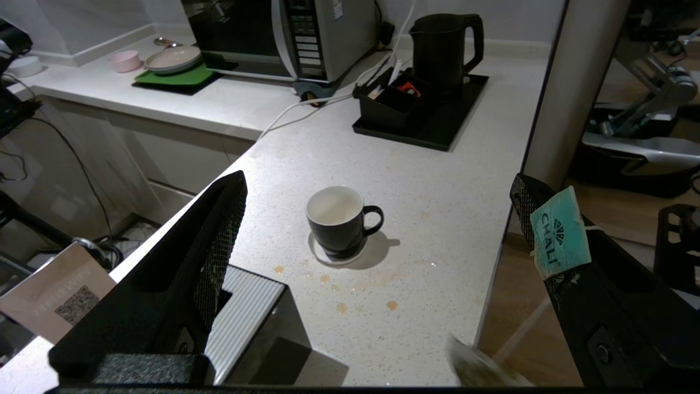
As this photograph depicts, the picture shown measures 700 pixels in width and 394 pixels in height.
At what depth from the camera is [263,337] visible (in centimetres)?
35.6

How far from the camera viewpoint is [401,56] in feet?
3.667

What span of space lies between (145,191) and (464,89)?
1430 millimetres

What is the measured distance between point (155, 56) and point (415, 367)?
140.8cm

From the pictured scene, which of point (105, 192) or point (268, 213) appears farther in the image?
point (105, 192)

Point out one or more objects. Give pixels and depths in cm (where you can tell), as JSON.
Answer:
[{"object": "black cup", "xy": [337, 219], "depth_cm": 55.4}, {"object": "black kettle", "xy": [439, 46], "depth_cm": 81.1}, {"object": "teal paper tag", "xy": [561, 232]}]

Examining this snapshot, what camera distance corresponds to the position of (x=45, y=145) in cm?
142.2

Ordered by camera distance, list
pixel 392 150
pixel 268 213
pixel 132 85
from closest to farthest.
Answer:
pixel 268 213
pixel 392 150
pixel 132 85

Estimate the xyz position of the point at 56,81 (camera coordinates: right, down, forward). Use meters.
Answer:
(-1.149, -0.475, 1.391)

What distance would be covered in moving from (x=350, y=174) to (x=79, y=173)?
1455mm

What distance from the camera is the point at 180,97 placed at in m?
1.135

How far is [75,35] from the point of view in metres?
1.454

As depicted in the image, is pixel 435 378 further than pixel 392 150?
No

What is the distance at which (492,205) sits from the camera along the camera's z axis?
2.113 feet

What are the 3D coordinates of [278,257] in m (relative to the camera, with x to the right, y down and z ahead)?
(-0.120, 0.095, 0.609)

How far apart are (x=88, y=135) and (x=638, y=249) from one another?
7.397ft

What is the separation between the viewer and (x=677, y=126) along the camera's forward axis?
1.802 meters

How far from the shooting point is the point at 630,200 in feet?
5.609
